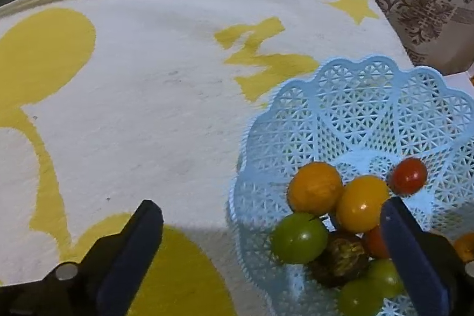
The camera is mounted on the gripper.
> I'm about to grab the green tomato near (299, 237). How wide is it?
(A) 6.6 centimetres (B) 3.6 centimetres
B
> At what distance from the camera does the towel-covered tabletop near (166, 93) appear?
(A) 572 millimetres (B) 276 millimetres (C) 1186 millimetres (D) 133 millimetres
B
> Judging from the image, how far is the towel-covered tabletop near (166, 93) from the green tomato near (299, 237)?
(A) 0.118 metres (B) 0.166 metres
B
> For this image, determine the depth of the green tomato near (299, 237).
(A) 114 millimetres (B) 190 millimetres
B
